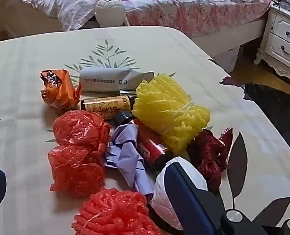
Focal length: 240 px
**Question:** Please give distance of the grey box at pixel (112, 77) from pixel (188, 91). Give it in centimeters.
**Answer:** 10.9

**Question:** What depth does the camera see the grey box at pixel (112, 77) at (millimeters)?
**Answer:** 276

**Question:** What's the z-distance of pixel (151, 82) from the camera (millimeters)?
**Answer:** 218

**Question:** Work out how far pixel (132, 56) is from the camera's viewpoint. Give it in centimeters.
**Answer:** 37.3

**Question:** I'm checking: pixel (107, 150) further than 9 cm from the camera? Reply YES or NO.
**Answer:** YES

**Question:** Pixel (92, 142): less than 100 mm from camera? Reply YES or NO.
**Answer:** NO

